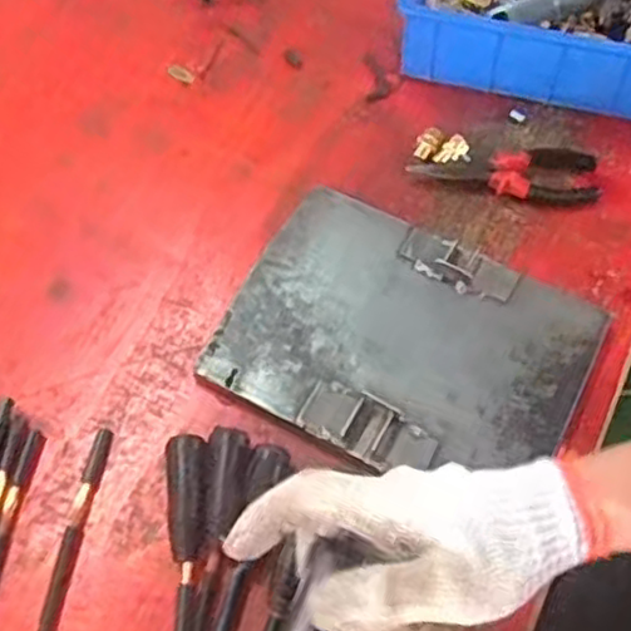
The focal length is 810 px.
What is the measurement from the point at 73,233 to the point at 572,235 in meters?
0.41

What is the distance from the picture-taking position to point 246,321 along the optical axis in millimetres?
606

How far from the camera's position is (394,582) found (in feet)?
1.18

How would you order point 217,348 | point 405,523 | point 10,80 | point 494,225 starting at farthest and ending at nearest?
point 10,80, point 494,225, point 217,348, point 405,523

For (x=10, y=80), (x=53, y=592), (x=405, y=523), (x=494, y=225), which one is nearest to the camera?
(x=405, y=523)

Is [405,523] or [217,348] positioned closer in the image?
[405,523]

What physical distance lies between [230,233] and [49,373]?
0.17m

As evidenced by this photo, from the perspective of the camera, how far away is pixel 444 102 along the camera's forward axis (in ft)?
2.40

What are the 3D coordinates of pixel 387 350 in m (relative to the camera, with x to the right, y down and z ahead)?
(0.054, 0.026, 0.594)

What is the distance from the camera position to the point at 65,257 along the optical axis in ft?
2.15

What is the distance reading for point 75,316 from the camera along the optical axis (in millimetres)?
629

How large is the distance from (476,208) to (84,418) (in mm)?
349

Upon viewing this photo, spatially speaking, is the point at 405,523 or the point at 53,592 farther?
the point at 53,592

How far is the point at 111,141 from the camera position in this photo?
72.0 centimetres

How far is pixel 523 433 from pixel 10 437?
35.3cm

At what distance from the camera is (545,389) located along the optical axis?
1.872ft

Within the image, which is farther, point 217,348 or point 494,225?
point 494,225

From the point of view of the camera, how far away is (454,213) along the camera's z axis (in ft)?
2.20

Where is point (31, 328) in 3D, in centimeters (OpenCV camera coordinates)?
(-20.9, 0.9, 62.3)

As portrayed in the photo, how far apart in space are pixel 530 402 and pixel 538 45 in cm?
30.3

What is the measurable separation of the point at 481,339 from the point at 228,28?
40.0 cm

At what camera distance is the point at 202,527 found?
533 mm

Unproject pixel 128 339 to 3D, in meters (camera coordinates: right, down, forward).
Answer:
(-0.137, 0.017, 0.618)
